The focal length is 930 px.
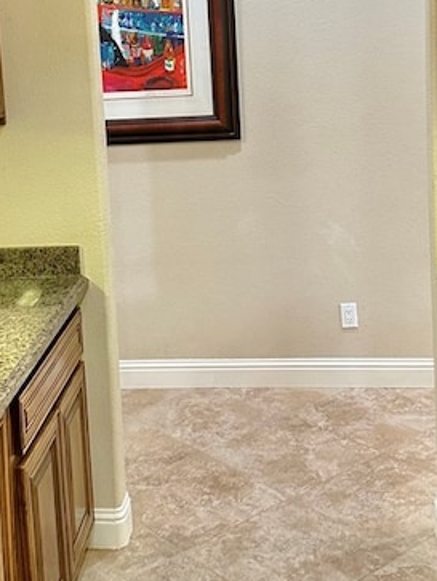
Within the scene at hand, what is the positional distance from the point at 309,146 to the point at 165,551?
168 cm

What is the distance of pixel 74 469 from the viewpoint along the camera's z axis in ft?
8.84

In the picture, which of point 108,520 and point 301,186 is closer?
point 108,520

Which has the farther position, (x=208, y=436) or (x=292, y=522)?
(x=208, y=436)

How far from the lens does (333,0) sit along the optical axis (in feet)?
11.8

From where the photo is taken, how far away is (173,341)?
4122mm

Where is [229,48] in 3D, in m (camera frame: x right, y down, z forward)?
(0.05, -0.98, 3.69)

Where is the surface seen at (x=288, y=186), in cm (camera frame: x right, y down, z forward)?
(29, -44, 386)

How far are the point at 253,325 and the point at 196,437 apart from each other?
0.59 metres

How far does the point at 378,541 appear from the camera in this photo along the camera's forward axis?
2996mm

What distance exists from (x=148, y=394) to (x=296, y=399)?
2.11 ft

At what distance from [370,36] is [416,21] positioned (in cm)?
19

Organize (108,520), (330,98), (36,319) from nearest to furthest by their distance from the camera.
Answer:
(36,319), (108,520), (330,98)

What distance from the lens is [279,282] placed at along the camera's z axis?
13.1ft

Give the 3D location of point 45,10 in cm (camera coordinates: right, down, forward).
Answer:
(-50, -81, 259)

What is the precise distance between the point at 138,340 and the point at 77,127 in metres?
1.61

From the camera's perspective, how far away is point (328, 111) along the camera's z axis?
147 inches

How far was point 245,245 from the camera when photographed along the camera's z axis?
156 inches

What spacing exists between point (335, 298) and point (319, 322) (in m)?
0.13

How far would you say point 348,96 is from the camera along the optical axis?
3.72 m

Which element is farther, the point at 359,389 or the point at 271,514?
the point at 359,389

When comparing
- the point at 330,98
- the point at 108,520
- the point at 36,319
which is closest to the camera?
the point at 36,319

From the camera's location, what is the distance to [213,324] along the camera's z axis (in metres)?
4.08
